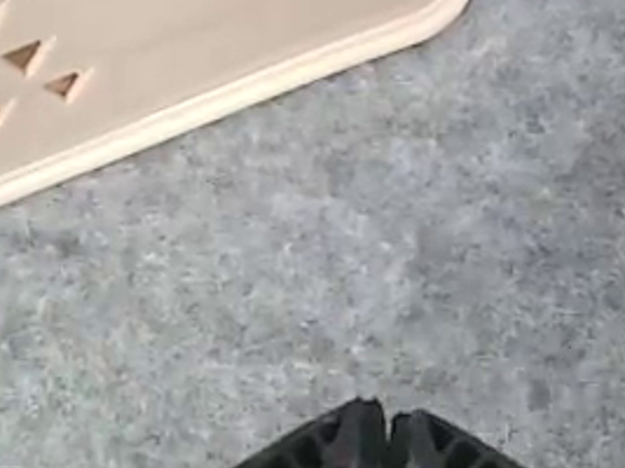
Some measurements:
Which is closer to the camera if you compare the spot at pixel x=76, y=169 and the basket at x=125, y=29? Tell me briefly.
the basket at x=125, y=29

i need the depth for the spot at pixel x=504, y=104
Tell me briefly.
8.8 inches, roughly.

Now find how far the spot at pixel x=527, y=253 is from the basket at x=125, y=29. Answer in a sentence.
It's about 3.5 inches.

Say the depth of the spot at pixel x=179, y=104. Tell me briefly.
Estimated at 9.3 inches.

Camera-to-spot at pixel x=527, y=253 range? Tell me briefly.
Somewhere near 8.5 inches.

